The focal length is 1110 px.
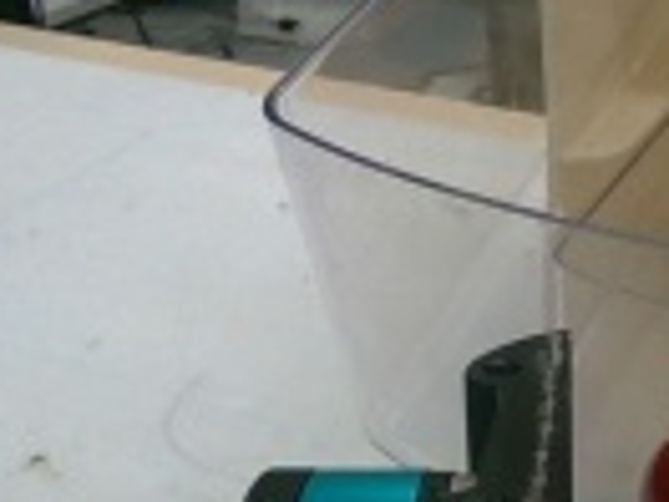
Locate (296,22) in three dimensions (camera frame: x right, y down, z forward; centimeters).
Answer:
(-6.3, -47.6, 248.2)

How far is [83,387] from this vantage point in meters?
0.343

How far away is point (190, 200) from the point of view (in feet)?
1.476

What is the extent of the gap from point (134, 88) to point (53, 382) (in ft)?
0.800

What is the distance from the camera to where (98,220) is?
442 millimetres

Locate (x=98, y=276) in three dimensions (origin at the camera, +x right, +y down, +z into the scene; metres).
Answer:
(-0.077, 0.010, 0.403)

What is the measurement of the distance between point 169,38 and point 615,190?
7.664ft

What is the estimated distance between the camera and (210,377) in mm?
340

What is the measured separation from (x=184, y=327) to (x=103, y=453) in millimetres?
63

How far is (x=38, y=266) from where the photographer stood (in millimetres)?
414

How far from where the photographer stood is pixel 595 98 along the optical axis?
0.741 feet

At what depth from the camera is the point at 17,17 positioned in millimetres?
1417

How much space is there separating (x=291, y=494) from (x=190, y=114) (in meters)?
0.457

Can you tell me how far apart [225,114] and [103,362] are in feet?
0.652

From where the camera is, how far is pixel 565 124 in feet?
0.699

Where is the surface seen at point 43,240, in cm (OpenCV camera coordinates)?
(-10.1, -0.2, 43.3)

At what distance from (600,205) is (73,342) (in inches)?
7.70

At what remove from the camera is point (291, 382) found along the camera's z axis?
33.3 cm
